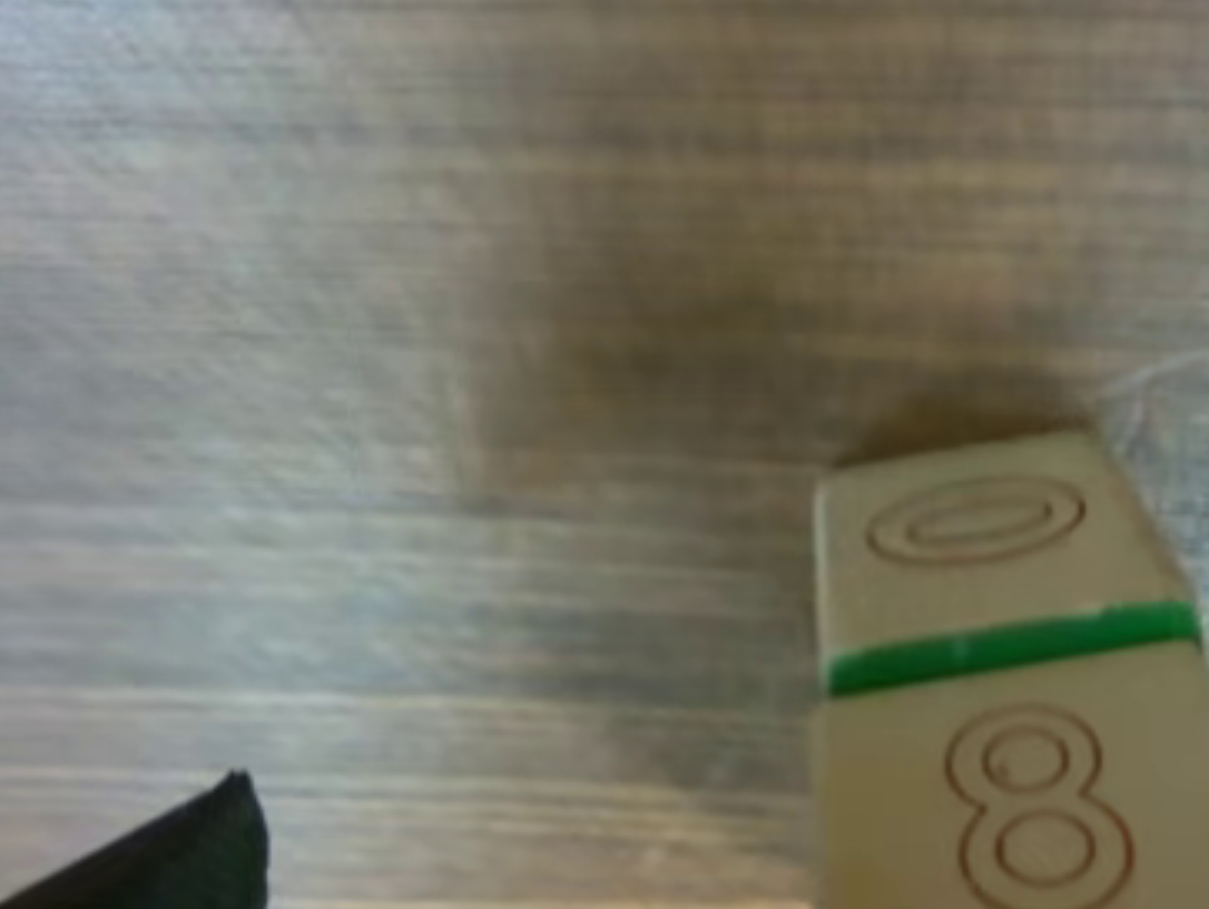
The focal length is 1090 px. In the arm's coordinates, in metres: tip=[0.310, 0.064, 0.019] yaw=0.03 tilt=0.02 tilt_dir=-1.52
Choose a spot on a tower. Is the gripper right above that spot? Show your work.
Tower: pixel (1023, 726)
Where the gripper would land: (764, 638)
Error right in the picture ≈ 0.020 m
Error up in the picture ≈ 0.018 m (as if seen from straight overhead; perspective puts the point's pixel below the landing spot)
Picture right, in the arm's axes = (cos(yaw), sin(yaw)) = (cos(0.03), sin(0.03)) = (1.000, 0.030)
Picture up, in the arm's axes = (-sin(yaw), cos(yaw)) = (-0.030, 1.000)
Move = error right · picture right + error up · picture up = 0.020 · (1.000, 0.030) + 0.018 · (-0.030, 1.000) = (0.019, 0.019) m
New position = tip + move = (0.310, 0.064) + (0.019, 0.019) = (0.329, 0.083) m
Length of the move = √(0.019² + 0.019²) = 0.027 m
Lined up (within 0.02 m)? 0.027 ≥ 0.02, so no
